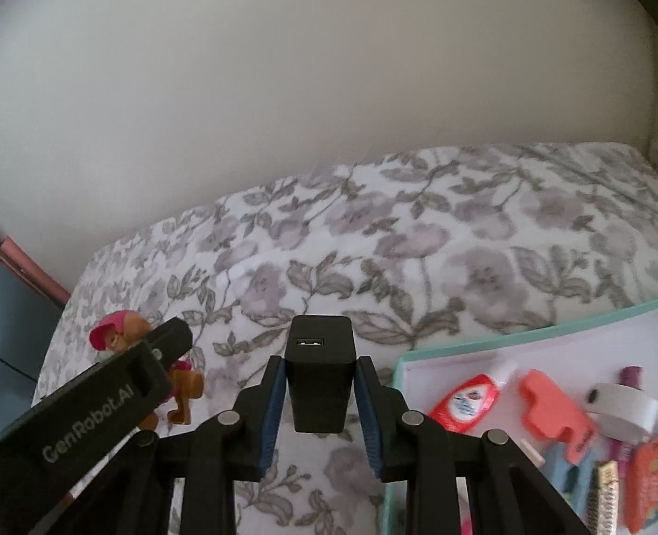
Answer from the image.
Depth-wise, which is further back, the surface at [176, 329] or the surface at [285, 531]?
The surface at [285, 531] is the farther one.
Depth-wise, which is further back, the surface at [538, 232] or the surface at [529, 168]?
The surface at [529, 168] is the farther one.
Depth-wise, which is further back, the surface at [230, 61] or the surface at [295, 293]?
The surface at [230, 61] is the farther one.
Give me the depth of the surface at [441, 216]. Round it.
Approximately 26 cm.
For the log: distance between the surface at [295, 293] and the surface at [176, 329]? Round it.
roughly 16 cm
